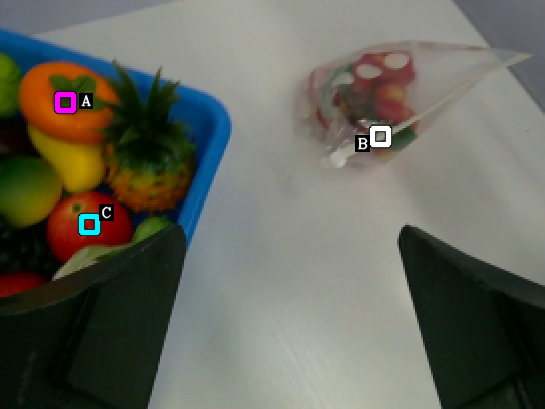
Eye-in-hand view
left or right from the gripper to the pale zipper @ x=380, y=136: Right.
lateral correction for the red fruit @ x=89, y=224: Left.
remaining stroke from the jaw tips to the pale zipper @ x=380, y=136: 21.5 cm.
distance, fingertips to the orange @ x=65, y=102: 30.5 cm.
